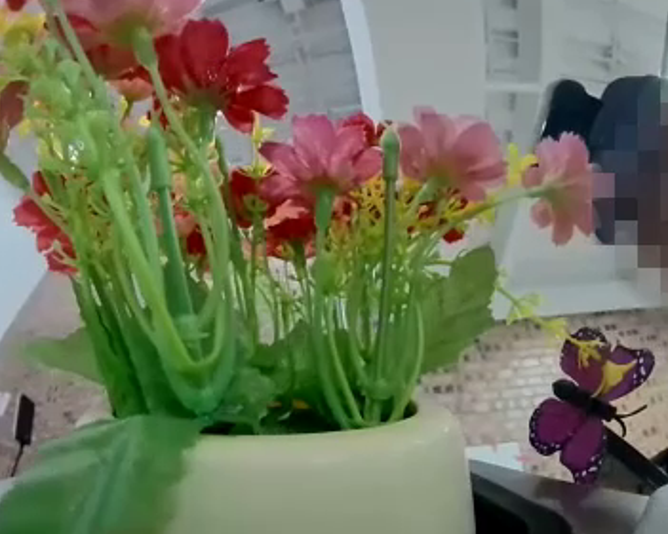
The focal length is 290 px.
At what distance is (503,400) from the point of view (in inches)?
57.08

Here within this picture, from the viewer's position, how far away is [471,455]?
125.0 centimetres

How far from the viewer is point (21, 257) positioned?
10.195ft

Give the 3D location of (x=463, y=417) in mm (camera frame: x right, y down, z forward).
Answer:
(728, 760, 1407)

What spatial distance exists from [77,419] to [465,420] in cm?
280.9

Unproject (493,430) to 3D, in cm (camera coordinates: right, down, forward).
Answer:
(88.4, 80.0, 133.3)

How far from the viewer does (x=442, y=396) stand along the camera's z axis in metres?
1.51

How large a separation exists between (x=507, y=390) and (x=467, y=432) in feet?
1.16

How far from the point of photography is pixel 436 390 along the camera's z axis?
1539 millimetres

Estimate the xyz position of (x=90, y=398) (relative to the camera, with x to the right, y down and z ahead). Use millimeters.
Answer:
(-1984, 1030, 1656)

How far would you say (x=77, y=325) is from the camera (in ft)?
7.70

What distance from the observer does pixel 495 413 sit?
140.0 centimetres

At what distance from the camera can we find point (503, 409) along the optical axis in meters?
1.41

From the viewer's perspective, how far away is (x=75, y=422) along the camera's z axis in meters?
1.48
